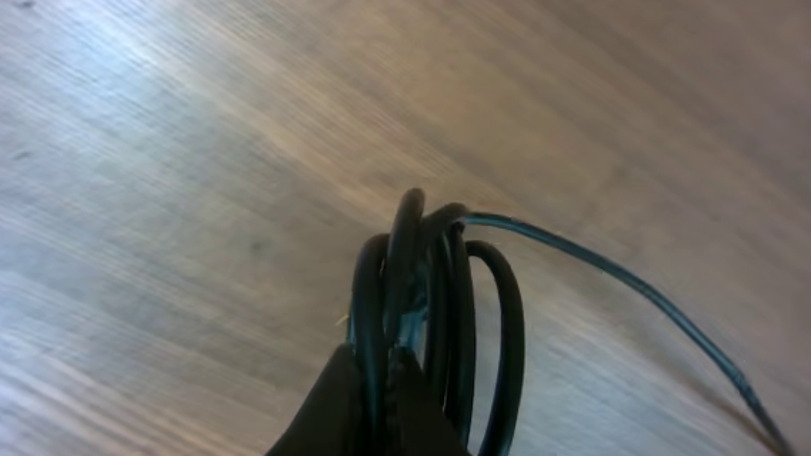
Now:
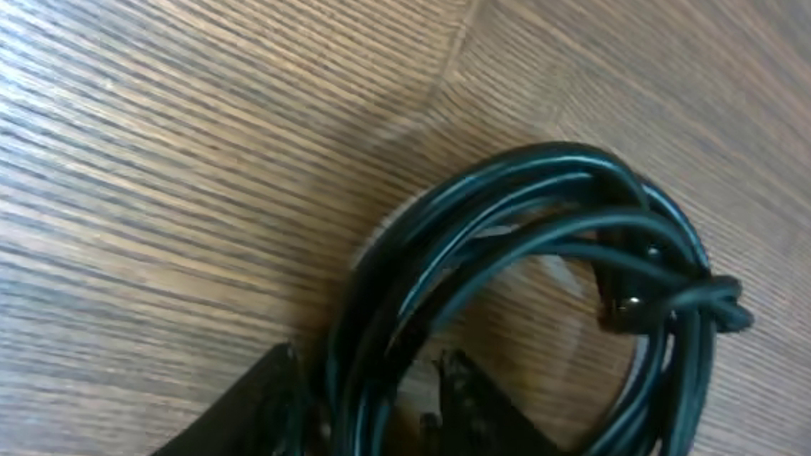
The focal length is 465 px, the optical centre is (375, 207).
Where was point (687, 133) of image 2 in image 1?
[726, 241]
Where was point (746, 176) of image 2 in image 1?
[766, 272]
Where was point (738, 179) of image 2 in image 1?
[761, 273]
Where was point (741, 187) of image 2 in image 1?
[763, 278]
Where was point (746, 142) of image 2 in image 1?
[765, 251]
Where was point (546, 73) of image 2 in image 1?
[646, 202]
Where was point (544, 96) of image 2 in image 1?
[645, 213]
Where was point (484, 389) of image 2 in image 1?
on the gripper
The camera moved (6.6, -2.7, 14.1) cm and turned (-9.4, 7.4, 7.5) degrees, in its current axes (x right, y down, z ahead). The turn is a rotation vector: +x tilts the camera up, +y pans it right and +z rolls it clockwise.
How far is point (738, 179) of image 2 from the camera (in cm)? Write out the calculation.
Same point in image 1: (761, 273)
Lens distortion: small
Without the rotation = (761, 273) rotated by (9.4, -7.4, -7.5) degrees = (669, 151)
Parallax in x = 669 − 738 = -69 px
Pixels from centre = 669 − 375 = 294 px
Depth = (focal length × move right − pixels from centre × move ahead) / parallax = (465 × 6.6 − 294 × 14.1) / (-69) = (3069 − 4145.4) / (-69) = -1076.4 / (-69) = 15.6 cm
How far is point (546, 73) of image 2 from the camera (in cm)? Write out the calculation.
Same point in image 1: (646, 202)
Lens distortion: small
Without the rotation = (646, 202) rotated by (9.4, -7.4, -7.5) degrees = (568, 97)
Parallax in y = 97 − 73 = 24 px
Pixels from centre = 97 − 207 = -110 px
Depth = (focal length × move down − pixels from centre × move ahead) / parallax = (465 × (-2.7) − (-110) × 14.1) / 24 = (-1255.5 − (-1551)) / 24 = 295.5 / 24 = 12.3 cm
